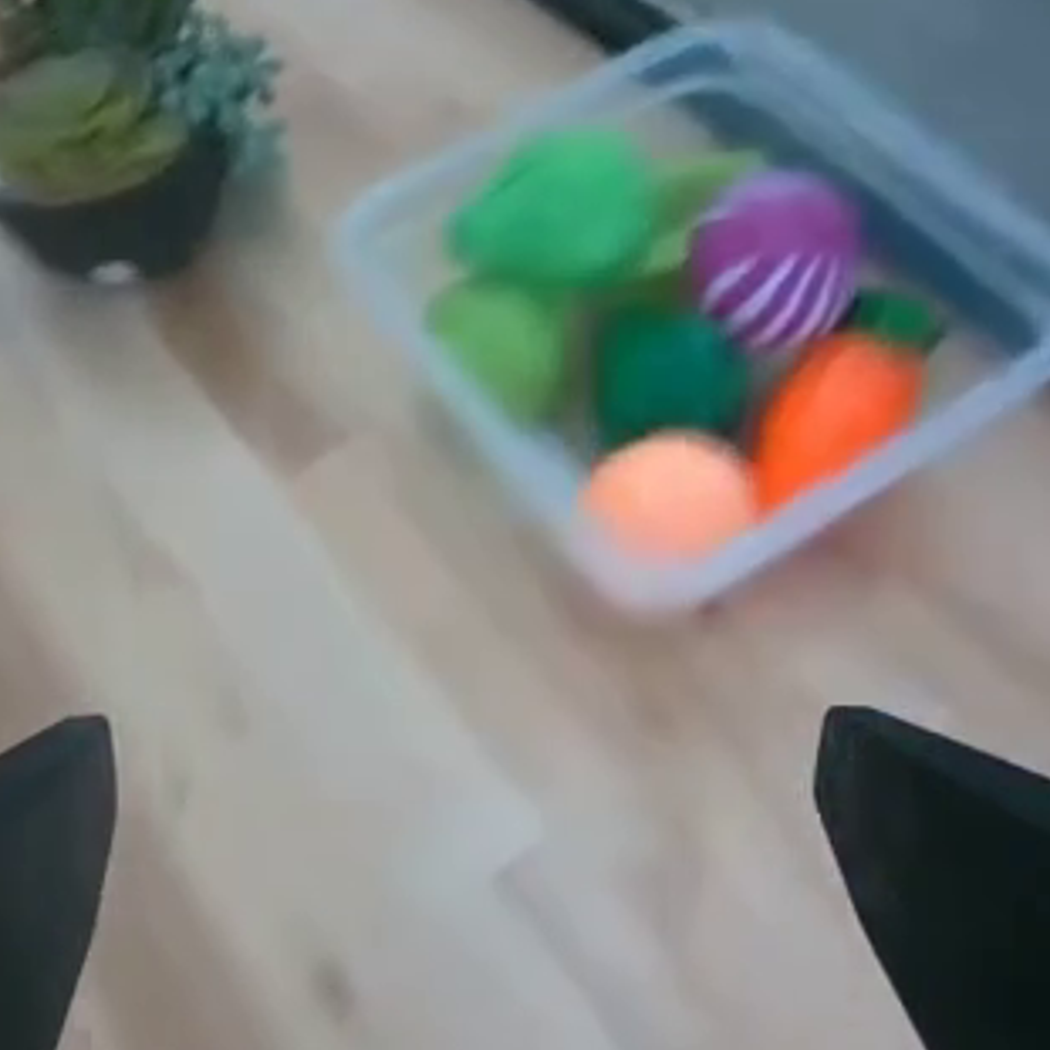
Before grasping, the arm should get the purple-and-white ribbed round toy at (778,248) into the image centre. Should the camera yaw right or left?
Right.
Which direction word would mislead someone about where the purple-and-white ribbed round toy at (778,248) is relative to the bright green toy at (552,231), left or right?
Left.
